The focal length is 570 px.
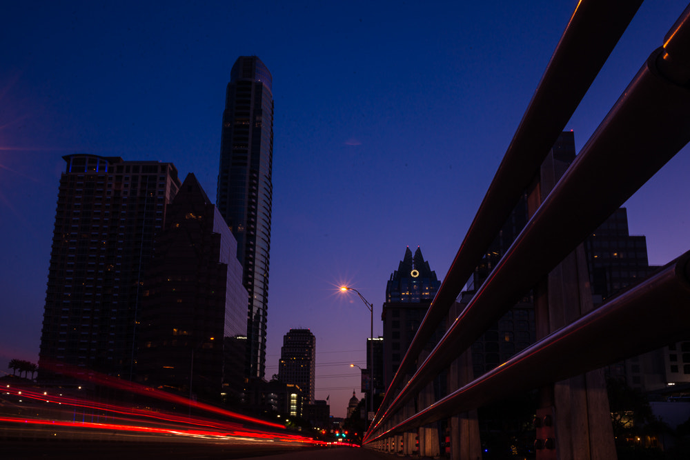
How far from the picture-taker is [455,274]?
307 inches

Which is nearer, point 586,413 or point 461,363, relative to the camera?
point 586,413

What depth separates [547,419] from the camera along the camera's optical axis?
4641mm

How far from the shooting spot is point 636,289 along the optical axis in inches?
84.2

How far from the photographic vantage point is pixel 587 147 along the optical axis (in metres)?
2.59

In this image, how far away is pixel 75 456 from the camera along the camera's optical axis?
16.7m

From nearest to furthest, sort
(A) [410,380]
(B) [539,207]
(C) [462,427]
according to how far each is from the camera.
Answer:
(B) [539,207], (C) [462,427], (A) [410,380]

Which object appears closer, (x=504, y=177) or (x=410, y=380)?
(x=504, y=177)

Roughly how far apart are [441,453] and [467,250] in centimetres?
1293

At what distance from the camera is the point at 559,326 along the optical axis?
15.6 feet

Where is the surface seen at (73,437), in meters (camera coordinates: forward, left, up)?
(31.59, 15.03, -11.49)

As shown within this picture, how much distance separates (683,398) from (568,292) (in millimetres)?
62262

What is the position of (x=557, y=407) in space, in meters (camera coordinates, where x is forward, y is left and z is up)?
(4.55, -1.70, -1.42)

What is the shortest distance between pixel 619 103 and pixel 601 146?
0.91 feet

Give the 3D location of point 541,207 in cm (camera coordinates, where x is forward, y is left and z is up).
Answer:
(332, -114, 13)

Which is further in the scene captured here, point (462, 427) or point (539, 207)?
point (462, 427)

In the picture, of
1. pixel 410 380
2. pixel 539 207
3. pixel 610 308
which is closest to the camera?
pixel 610 308

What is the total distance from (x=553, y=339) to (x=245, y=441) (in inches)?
2137

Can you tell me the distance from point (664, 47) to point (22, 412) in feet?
126

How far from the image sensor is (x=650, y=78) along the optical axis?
207 cm

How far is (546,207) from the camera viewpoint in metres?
3.23

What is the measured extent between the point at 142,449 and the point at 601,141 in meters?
28.8

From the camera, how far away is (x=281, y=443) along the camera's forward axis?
59.1 metres
